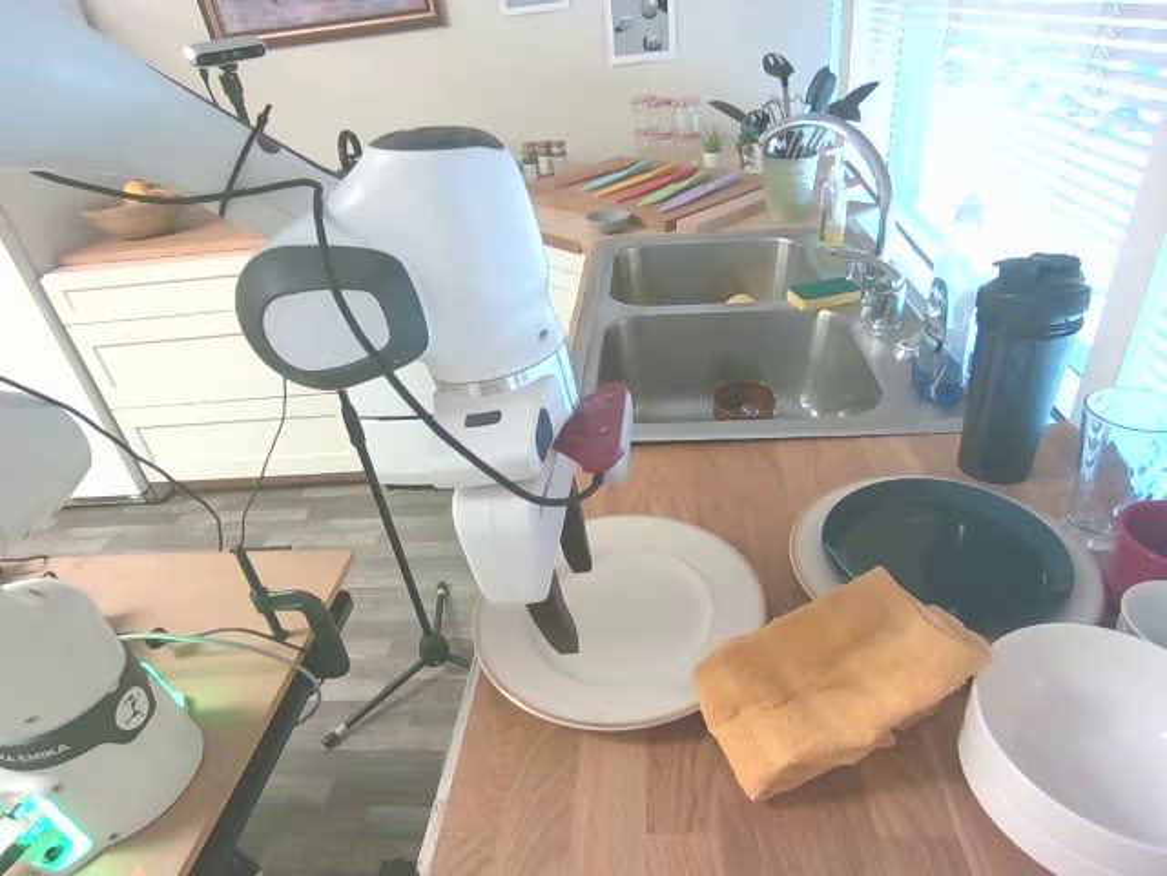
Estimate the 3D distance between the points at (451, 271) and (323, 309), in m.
0.070
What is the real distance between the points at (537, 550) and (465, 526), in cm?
4.2
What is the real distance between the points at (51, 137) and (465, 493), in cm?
29.8
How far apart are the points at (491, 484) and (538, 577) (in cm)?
6.2
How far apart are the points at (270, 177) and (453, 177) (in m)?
0.177
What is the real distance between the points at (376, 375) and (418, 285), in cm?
6.0
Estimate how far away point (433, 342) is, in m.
0.400
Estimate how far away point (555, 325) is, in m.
0.425
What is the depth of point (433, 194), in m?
0.361
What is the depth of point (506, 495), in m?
0.395
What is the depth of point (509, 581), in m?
0.409
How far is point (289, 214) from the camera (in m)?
0.479
